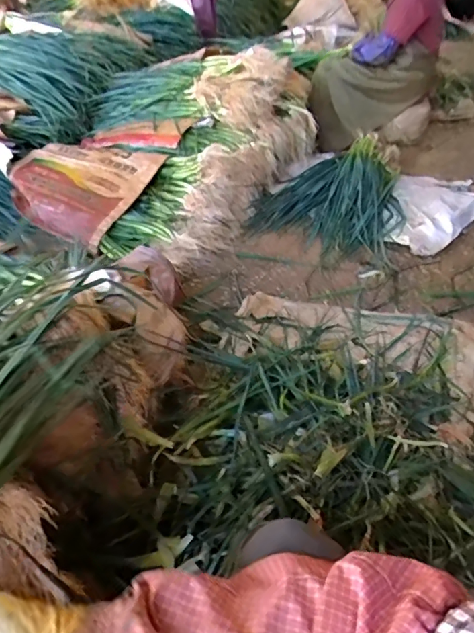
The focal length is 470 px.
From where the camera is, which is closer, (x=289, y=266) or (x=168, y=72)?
(x=289, y=266)

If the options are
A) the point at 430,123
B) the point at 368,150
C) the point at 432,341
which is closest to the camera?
the point at 432,341

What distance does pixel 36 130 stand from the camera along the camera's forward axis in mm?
1912

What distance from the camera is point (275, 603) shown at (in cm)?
29.9

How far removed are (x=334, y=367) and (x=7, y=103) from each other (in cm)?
173.3

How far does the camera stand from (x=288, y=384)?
3.226 ft

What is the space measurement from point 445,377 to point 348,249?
58.0cm

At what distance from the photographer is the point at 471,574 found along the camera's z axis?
2.567 ft

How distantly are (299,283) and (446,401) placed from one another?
537 millimetres

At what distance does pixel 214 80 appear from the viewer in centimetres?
168.3

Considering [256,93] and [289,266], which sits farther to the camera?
[256,93]

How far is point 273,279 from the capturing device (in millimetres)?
1440

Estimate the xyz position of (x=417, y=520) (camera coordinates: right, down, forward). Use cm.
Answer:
(30.5, 34.3, 79.8)

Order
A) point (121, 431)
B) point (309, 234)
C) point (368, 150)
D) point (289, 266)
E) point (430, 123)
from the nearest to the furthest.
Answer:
point (121, 431) < point (289, 266) < point (309, 234) < point (368, 150) < point (430, 123)

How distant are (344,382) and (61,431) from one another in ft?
1.91

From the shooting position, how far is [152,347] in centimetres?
90.2

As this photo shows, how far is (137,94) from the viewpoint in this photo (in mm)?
1879

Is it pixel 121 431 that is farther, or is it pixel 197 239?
pixel 197 239

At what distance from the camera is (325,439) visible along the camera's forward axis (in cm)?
81.5

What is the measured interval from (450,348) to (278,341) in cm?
43.6

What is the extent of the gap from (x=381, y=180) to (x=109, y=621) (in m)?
1.77

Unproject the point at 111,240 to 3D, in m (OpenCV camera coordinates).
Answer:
(-0.401, -0.242, 1.518)

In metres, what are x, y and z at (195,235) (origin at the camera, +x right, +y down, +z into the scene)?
(-0.138, -0.266, 1.559)
